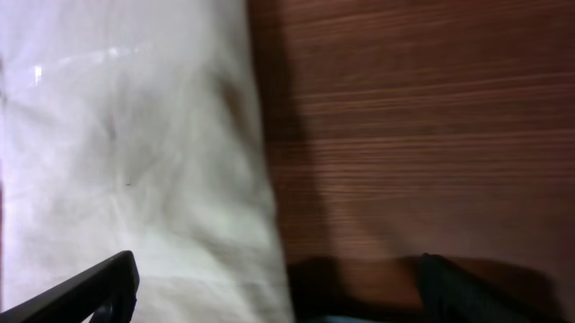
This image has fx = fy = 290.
side offset from the gripper to the white garment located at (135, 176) = Left: 8.3 cm.
the white garment forward separation from the gripper tips along the tool axis = 7.0 cm.
